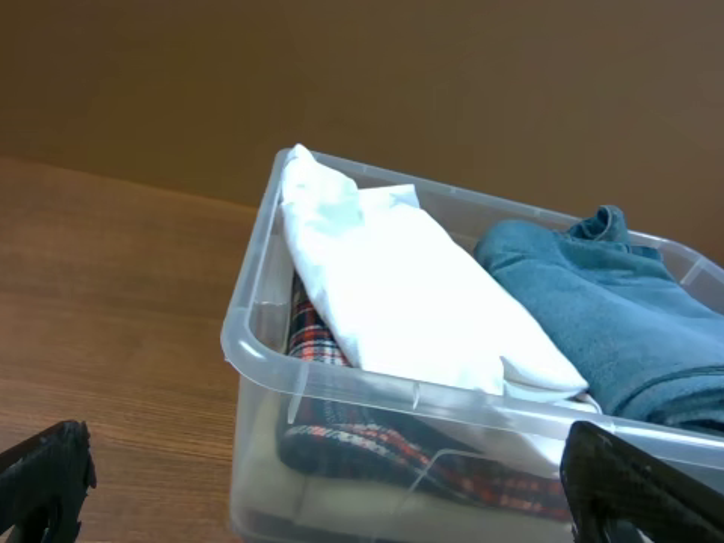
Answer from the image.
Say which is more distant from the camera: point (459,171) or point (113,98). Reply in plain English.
The more distant is point (459,171).
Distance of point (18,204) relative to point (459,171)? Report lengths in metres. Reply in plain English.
~0.488 metres
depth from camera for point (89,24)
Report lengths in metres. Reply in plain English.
Point (89,24) sits about 0.487 metres away.
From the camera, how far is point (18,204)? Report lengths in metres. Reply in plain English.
0.465 metres, roughly.
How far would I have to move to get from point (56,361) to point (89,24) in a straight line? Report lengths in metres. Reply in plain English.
I'd say 0.371 metres.
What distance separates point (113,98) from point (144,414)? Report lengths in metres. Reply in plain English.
approx 0.392 metres
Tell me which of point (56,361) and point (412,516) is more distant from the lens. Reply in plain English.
point (56,361)
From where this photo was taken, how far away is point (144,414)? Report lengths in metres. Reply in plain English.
Approximately 0.295 metres.
